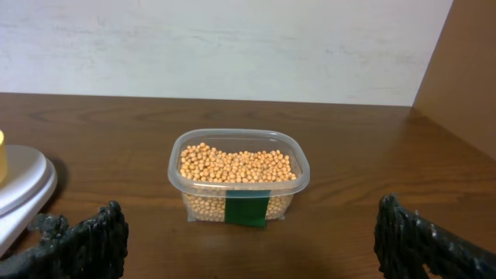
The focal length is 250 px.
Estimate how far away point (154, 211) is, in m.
0.31
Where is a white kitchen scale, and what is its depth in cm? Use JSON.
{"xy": [28, 183], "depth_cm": 27.8}
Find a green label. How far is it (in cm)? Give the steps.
Location: (245, 209)
Edge pixels: (226, 205), (267, 209)
Size in the image = sqrt((267 - 226)^2 + (209 - 205)^2) = 41 px
Real size ≈ 4.5 cm
Distance from the camera = focal length * real size / size in the image = 250 * 4.5 / 41 = 27.4 cm
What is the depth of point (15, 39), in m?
0.50
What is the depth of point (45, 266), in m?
0.06
